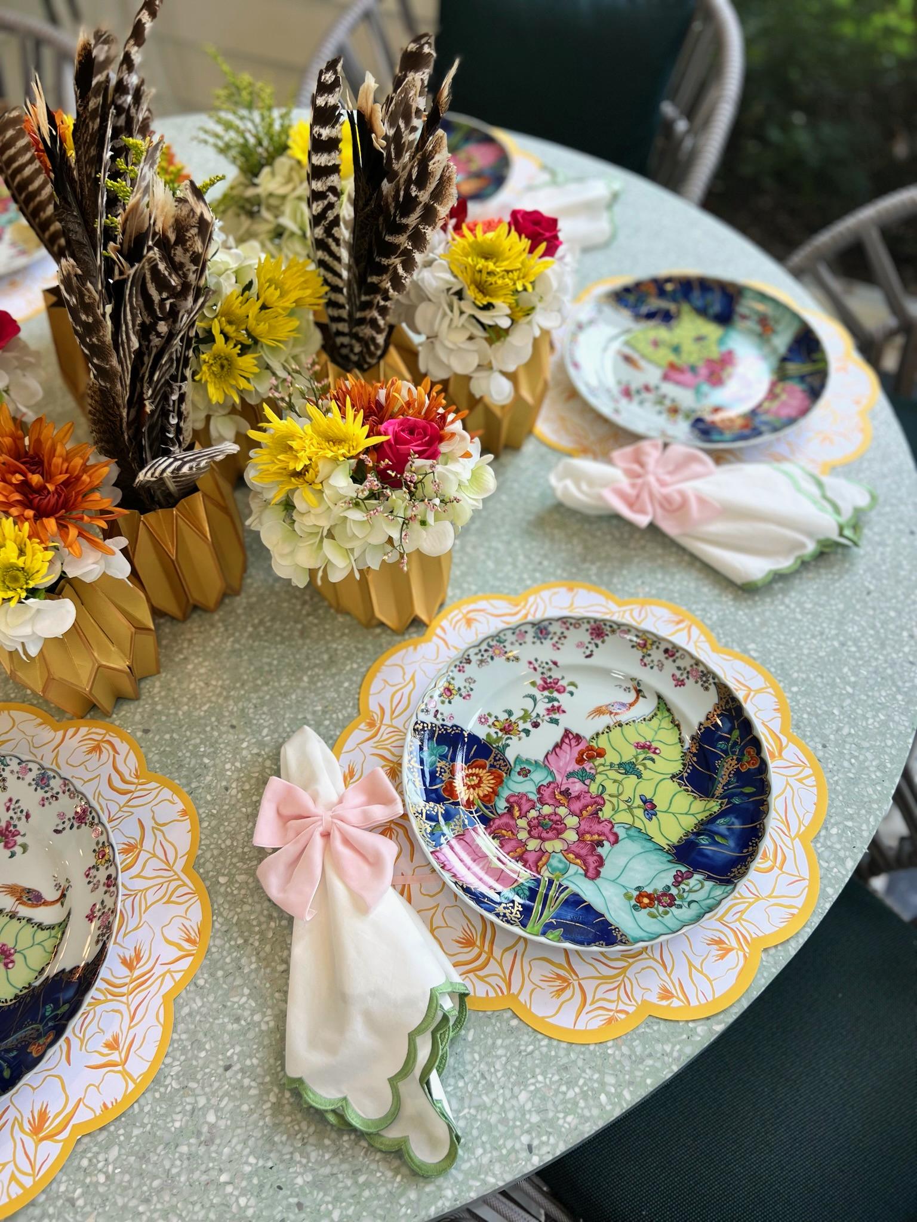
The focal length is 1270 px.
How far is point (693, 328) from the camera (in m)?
1.340
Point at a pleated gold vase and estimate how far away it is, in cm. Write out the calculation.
Position in the image: (188, 549)
Edges: (159, 610), (222, 477)
Size in the image = √((222 - 159)² + (610 - 477)²) = 147 px
True size ≈ 12.2 cm
Distance from the camera = focal length · true size / size in the image = 1270 · 12.2 / 147 = 105.4 cm
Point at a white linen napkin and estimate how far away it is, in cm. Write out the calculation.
Position in the image: (368, 1001)
Edges: (302, 730), (419, 1173)
Size in the image = √((419 - 302)² + (1173 - 730)²) = 458 px
True size ≈ 31.4 cm
Distance from the camera = focal length · true size / size in the image = 1270 · 31.4 / 458 = 87.1 cm
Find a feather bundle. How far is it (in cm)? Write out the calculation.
Position in the image: (378, 198)
Edges: (348, 369), (417, 37)
Size in the image = √((417 - 348)² + (369 - 37)²) = 339 px
True size ≈ 25.8 cm
Distance from the camera = focal length · true size / size in the image = 1270 · 25.8 / 339 = 96.7 cm
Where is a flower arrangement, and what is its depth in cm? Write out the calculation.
Position in the image: (363, 477)
Edges: (251, 506), (478, 447)
Size in the image = √((478 - 251)² + (506 - 447)²) = 235 px
True size ≈ 17.6 cm
Distance from the camera = focal length · true size / size in the image = 1270 · 17.6 / 235 = 95.1 cm
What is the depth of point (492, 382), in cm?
110.4
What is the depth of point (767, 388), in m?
1.274
